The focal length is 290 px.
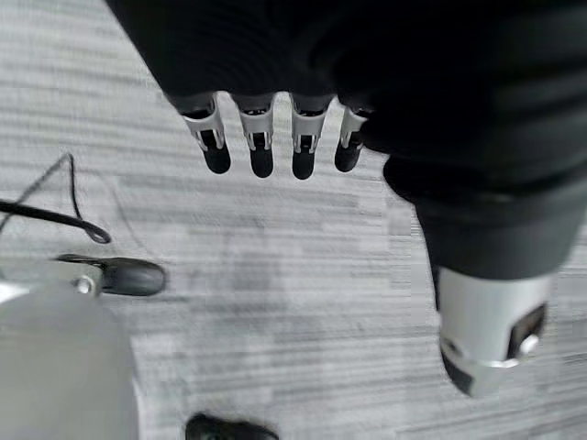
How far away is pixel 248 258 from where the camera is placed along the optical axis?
61.9 centimetres

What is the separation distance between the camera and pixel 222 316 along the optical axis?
0.594m

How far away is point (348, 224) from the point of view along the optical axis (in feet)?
2.285

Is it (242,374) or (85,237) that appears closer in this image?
(85,237)

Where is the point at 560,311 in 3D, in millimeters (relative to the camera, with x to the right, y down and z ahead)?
(805, 232, 889)

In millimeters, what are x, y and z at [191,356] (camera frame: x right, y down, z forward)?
(-217, 238, 573)

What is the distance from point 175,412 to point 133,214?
39.4 centimetres

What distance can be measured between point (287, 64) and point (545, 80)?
0.053 m

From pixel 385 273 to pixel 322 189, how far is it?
0.262 m

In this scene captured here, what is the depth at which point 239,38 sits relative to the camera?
0.065 m

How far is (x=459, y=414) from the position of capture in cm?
73.9

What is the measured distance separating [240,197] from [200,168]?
4.01 inches

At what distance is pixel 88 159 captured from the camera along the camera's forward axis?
0.551m

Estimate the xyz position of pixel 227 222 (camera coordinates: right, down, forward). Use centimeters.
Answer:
(-15.6, -3.0, 61.3)

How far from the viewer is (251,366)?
1.978 feet

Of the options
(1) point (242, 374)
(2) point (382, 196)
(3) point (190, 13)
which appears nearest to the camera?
(3) point (190, 13)

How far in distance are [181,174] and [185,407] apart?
0.463m

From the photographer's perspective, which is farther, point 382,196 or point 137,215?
point 382,196

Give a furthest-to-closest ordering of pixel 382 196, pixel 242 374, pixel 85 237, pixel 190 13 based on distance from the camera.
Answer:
pixel 382 196
pixel 242 374
pixel 85 237
pixel 190 13

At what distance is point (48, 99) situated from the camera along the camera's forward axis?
54.2 centimetres

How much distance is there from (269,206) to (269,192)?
0.034 meters

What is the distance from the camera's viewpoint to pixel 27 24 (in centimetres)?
54.4

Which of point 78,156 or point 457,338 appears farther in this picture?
point 78,156
